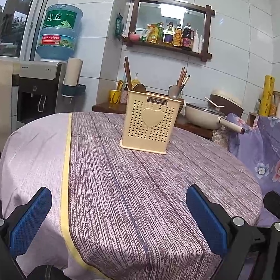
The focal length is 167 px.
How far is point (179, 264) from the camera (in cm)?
15.4
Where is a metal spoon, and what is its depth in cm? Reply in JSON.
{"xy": [173, 92], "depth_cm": 44.8}
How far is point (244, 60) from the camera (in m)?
1.06
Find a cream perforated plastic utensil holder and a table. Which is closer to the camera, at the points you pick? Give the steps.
Cream perforated plastic utensil holder: at (150, 123), depth ≈ 42.6 cm
Table: at (132, 202), depth ≈ 24.6 cm
Comparison: 24.6 < 42.6
Closer: table
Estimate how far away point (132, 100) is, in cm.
40.5
